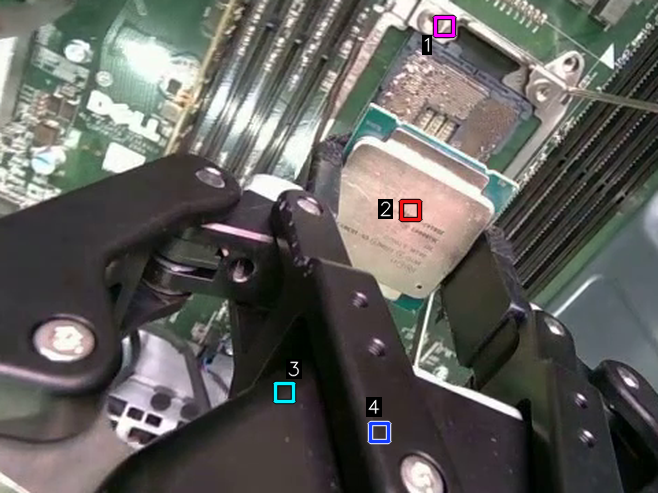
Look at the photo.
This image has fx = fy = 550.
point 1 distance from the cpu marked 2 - 0.069 m
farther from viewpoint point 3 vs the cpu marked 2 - The cpu marked 2
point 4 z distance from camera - 0.065 m
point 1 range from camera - 0.174 m
